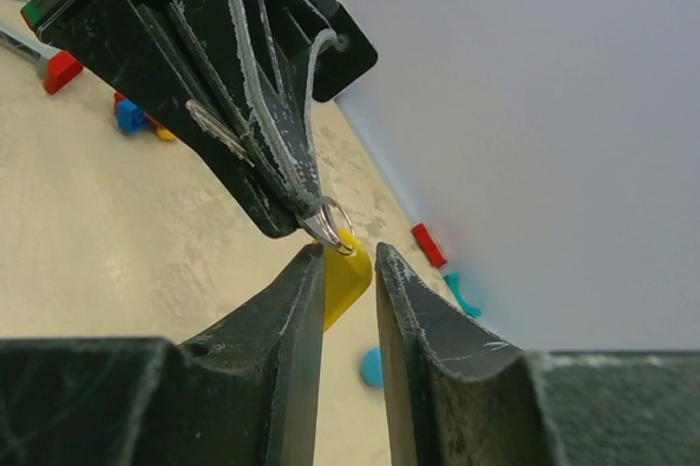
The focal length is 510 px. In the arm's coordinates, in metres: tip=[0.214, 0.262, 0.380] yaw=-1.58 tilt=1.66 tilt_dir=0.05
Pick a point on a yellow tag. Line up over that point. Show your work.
Yellow tag: pixel (346, 268)
Where the gripper would land: (346, 284)
Error right in the picture ≈ 0.000 m
Error up in the picture ≈ 0.004 m
Picture right, in the arm's axes = (cos(yaw), sin(yaw)) = (cos(-1.58), sin(-1.58)) = (-0.009, -1.000)
Picture up, in the arm's axes = (-sin(yaw), cos(yaw)) = (1.000, -0.009)
Move = error right × picture right + error up × picture up = 0.000 × (-0.009, -1.000) + 0.004 × (1.000, -0.009) = (0.004, 0.000) m
Target = tip + move = (0.214, 0.262) + (0.004, 0.000) = (0.218, 0.262) m
Length of the move = √(0.004² + 0.000²) = 0.004 m
Lined up before moving (within 0.02 m)? 0.004 < 0.02, so yes
